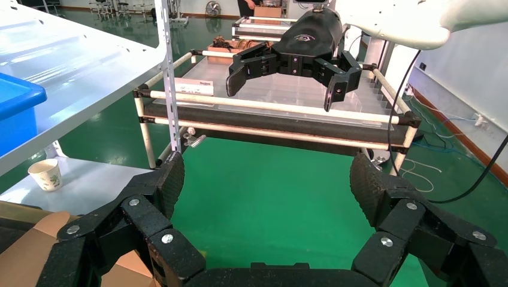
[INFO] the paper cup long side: 0.094m
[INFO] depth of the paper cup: 0.779m
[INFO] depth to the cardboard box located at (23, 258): 0.398m
